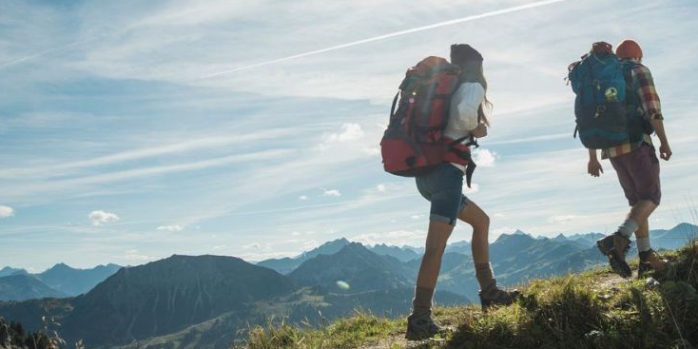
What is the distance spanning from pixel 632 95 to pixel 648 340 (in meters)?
4.01

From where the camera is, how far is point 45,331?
6.57 meters

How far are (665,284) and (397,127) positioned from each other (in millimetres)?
3335

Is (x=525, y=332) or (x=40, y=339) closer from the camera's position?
(x=525, y=332)

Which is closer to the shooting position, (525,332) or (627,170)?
(525,332)

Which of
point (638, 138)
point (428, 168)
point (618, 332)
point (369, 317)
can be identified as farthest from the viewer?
point (369, 317)

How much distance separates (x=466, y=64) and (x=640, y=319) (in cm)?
337

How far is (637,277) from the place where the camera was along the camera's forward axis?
6.62 m

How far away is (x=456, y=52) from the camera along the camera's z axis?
603cm

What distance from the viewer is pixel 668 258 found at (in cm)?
786

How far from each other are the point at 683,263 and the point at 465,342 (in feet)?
9.85

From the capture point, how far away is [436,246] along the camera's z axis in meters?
5.59

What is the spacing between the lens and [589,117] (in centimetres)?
690

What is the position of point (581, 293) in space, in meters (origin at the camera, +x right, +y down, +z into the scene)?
(2.45, 1.25, 4.99)

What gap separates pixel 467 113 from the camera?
5.42 m

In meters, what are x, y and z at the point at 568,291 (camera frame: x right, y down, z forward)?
(2.31, 1.23, 4.99)

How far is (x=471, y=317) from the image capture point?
5.30 metres

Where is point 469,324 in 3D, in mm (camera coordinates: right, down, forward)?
(1254, 1559, 5003)

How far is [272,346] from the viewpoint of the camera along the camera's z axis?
24.8ft

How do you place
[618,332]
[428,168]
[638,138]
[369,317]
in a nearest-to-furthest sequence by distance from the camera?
[618,332], [428,168], [638,138], [369,317]

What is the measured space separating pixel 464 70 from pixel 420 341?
3216 mm

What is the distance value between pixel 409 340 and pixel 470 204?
6.15 ft

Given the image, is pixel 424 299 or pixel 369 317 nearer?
pixel 424 299
